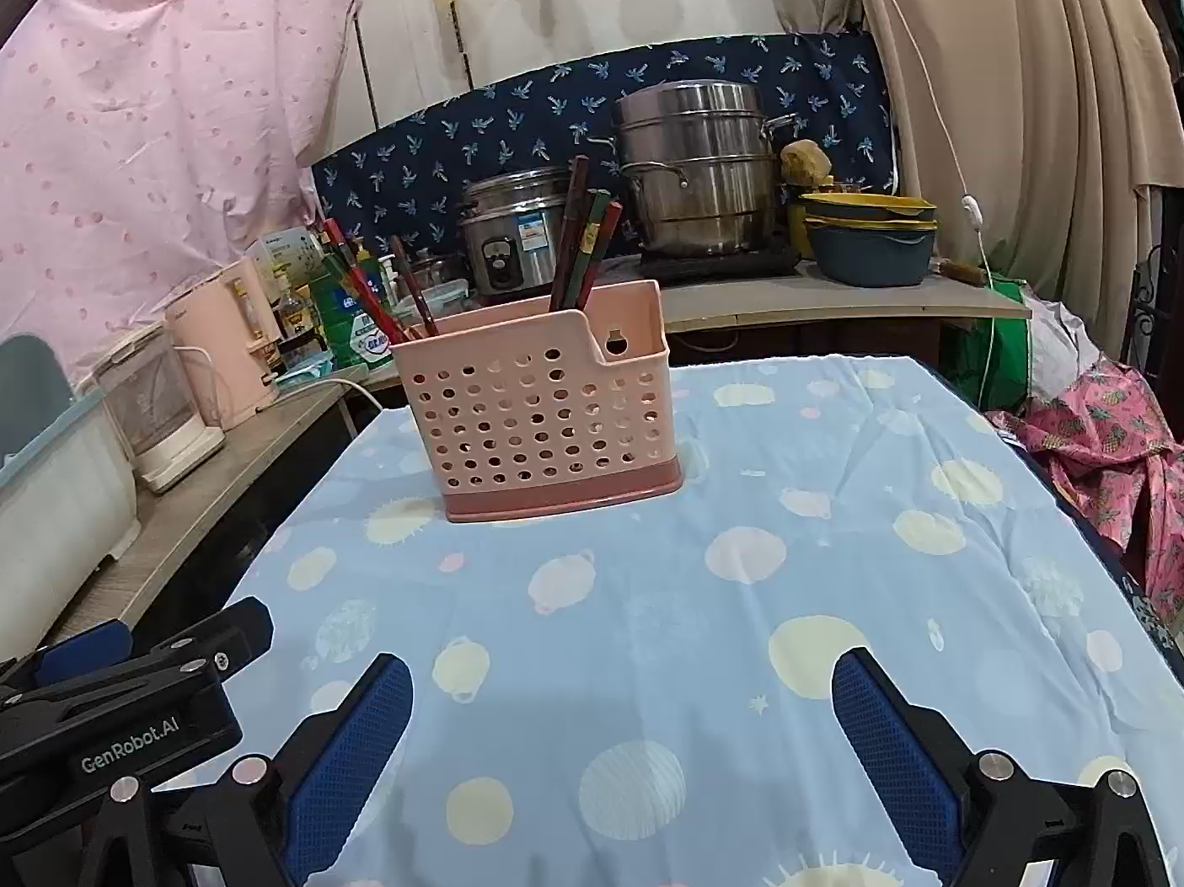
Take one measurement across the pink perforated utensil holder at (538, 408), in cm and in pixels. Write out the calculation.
Real size ≈ 16.0 cm
Opposite edges: (522, 301), (560, 512)
Apparent size = √((560 − 522)² + (512 − 301)²) = 214 px
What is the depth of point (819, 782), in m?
0.190
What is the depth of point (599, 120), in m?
0.937
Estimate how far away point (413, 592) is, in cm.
32.9
